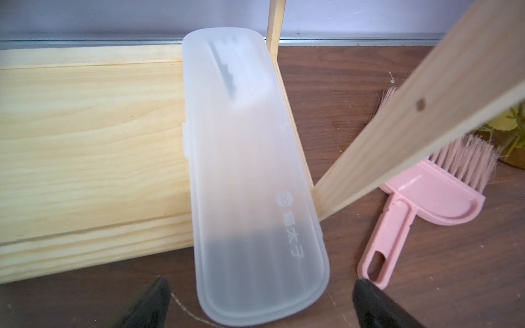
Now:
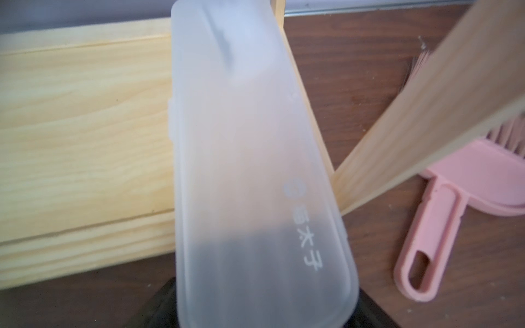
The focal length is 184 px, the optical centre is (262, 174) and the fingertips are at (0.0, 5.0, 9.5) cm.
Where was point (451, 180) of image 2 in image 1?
[405, 196]
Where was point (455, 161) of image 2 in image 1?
[409, 180]
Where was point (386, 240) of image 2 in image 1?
[353, 242]
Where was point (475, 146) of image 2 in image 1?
[426, 169]
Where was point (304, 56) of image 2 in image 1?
[294, 84]
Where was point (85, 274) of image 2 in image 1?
[104, 265]
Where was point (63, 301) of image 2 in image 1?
[84, 288]
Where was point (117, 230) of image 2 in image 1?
[136, 229]
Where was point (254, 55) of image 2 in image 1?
[252, 86]
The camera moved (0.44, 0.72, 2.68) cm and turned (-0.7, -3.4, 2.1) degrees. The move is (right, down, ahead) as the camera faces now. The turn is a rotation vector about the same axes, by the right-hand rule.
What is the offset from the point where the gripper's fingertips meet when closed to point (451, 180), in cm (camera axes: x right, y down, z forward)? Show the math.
Same point in image 1: (405, 196)
Lens distortion: small
Without the rotation = (405, 196) rotated by (0.7, 3.4, -2.1) degrees = (424, 189)
Shift in x = 424 - 451 = -27 px
Pixels from centre = 424 - 262 = 162 px
Depth = (focal length * move right - pixels from centre * move ahead) / shift = (184 * 0.44 - 162 * 2.68) / (-27) = (80.96 - 434.16) / (-27) = -353.2 / (-27) = 13.1 cm
Right of the camera = (x - centre x) * depth / focal length = (451 - 262) * 13.1 / 184 = 13.5 cm
Down from the camera = (y - centre y) * depth / focal length = (180 - 174) * 13.1 / 184 = 0.4 cm
From the fingertips = (right, down, depth) - fingertips = (13.5, 0.4, 13.1) - (0.0, 5.0, 9.5) = (13.5, -4.6, 3.6) cm
Between the fingers? no
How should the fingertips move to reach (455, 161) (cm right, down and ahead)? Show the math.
Same point in image 1: (409, 180)
Lens distortion: small
Without the rotation = (409, 180) rotated by (0.7, 3.4, -2.1) degrees = (428, 172)
Shift in x = 428 - 455 = -27 px
Pixels from centre = 428 - 262 = 166 px
Depth = (focal length * move right - pixels from centre * move ahead) / shift = (184 * 0.44 - 166 * 2.68) / (-27) = (80.96 - 444.88) / (-27) = -363.92 / (-27) = 13.5 cm
Right of the camera = (x - centre x) * depth / focal length = (455 - 262) * 13.5 / 184 = 14.2 cm
Down from the camera = (y - centre y) * depth / focal length = (161 - 174) * 13.5 / 184 = -1.0 cm
From the fingertips = (right, down, depth) - fingertips = (14.2, -1.0, 13.5) - (0.0, 5.0, 9.5) = (14.2, -6.0, 4.0) cm
Between the fingers? no
